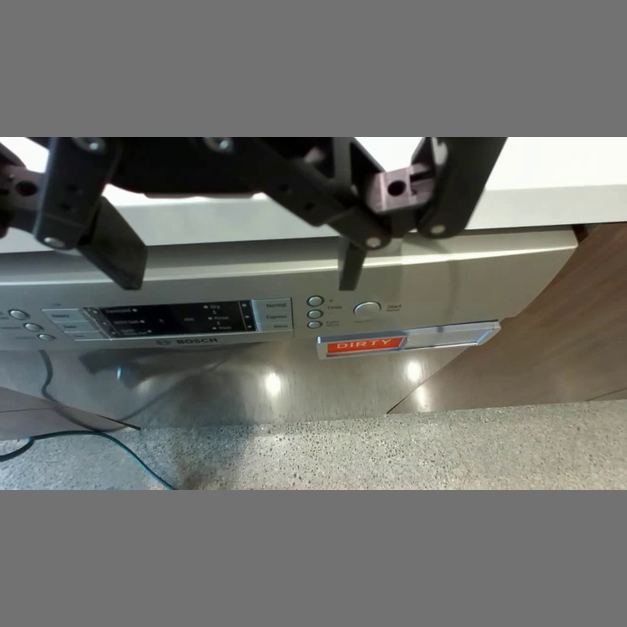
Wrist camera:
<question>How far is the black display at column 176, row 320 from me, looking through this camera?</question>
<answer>27.9 cm</answer>
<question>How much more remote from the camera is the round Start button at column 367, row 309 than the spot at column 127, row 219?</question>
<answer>7.1 cm</answer>
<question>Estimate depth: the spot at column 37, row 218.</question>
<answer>10.3 cm</answer>
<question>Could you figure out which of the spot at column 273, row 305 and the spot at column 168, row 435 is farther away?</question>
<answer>the spot at column 168, row 435</answer>
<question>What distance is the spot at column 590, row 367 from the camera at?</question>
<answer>60.6 cm</answer>
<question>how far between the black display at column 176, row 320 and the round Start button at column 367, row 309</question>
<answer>14.9 cm</answer>
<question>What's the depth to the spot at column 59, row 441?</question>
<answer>94.8 cm</answer>
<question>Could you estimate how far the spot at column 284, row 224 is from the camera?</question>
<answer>22.6 cm</answer>
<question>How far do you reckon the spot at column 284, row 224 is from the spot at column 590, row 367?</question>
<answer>63.5 cm</answer>
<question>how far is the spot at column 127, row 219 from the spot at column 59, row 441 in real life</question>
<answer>100.3 cm</answer>
